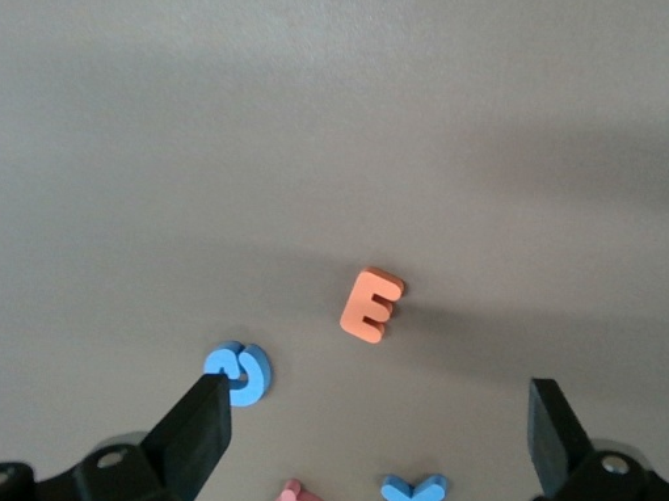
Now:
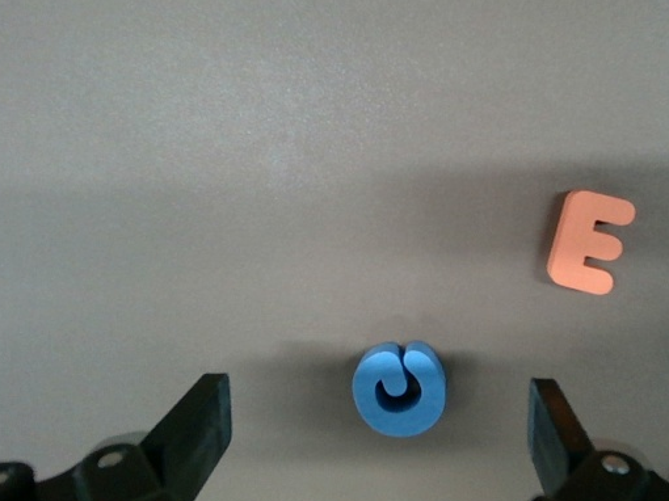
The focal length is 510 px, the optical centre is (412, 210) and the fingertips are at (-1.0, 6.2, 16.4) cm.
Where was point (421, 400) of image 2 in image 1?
[248, 385]
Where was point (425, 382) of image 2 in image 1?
[251, 374]
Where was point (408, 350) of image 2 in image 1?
[244, 351]
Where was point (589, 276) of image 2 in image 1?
[365, 329]
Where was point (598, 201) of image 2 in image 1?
[375, 281]
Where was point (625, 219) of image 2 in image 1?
[393, 296]
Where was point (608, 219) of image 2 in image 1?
[381, 294]
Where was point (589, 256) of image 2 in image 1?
[367, 316]
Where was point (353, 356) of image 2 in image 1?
[210, 344]
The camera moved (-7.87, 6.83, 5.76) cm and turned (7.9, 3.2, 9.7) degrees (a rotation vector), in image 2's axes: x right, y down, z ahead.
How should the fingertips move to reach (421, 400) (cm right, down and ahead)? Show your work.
Match in image 1: (248, 385)
Lens distortion: small
Corrected for the turn = (248, 385) rotated by (-7.9, -3.2, -9.7) degrees = (245, 503)
Shift in x = 245 - 421 = -176 px
Pixels from centre = 245 - 412 = -167 px
Depth = (focal length * move right - pixels from centre * move ahead) / shift = (510 * (-7.87) - (-167) * 5.76) / (-176) = (-4013.7 - (-961.92)) / (-176) = -3051.78 / (-176) = 17.3 cm
Right of the camera = (x - centre x) * depth / focal length = (421 - 412) * 17.3 / 510 = 0.3 cm
Down from the camera = (y - centre y) * depth / focal length = (400 - 210) * 17.3 / 510 = 6.4 cm
Offset = (right, down, depth) - fingertips = (0.3, 6.4, 17.3) - (-1.0, 6.2, 16.4) = (1.3, 0.2, 0.9) cm
Would closing now pinch that exact spot? maybe
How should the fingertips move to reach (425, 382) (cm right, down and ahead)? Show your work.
Match in image 1: (251, 374)
Lens distortion: small
Corrected for the turn = (251, 374) rotated by (-7.9, -3.2, -9.7) degrees = (247, 489)
Shift in x = 247 - 425 = -178 px
Pixels from centre = 247 - 412 = -165 px
Depth = (focal length * move right - pixels from centre * move ahead) / shift = (510 * (-7.87) - (-165) * 5.76) / (-178) = (-4013.7 - (-950.4)) / (-178) = -3063.3 / (-178) = 17.2 cm
Right of the camera = (x - centre x) * depth / focal length = (425 - 412) * 17.2 / 510 = 0.4 cm
Down from the camera = (y - centre y) * depth / focal length = (382 - 210) * 17.2 / 510 = 5.8 cm
Offset = (right, down, depth) - fingertips = (0.4, 5.8, 17.2) - (-1.0, 6.2, 16.4) = (1.4, -0.4, 0.8) cm
Would closing now pinch that exact spot? maybe
